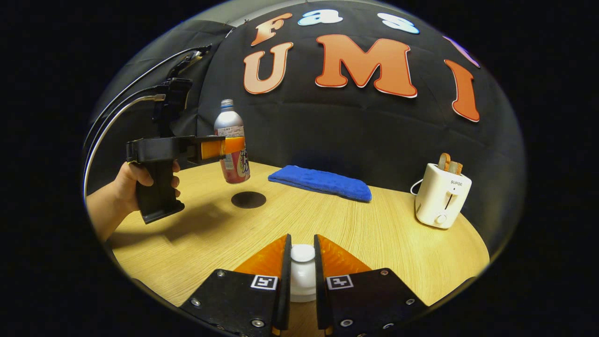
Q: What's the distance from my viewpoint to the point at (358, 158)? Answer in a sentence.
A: In this image, the depth of the point at (358, 158) is roughly 21.4 in.
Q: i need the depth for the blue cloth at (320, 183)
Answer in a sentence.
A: The estimated depth of the blue cloth at (320, 183) from the camera is 20.0 in.
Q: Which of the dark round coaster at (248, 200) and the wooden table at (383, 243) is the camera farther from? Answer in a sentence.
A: Of the dark round coaster at (248, 200) and the wooden table at (383, 243), the more distant from the viewpoint is the dark round coaster.
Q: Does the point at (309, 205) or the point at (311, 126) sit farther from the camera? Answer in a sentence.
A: As for the point at (309, 205) and the point at (311, 126), the farther away is the point at (311, 126).
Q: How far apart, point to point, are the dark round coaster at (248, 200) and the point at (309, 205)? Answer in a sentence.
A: The distance separating the dark round coaster at (248, 200) and the point at (309, 205) is roughly 6.7 in.
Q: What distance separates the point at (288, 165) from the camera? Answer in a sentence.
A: As far as I can tell, the point at (288, 165) is 26.5 in from the camera.
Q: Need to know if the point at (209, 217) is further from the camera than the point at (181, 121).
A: No
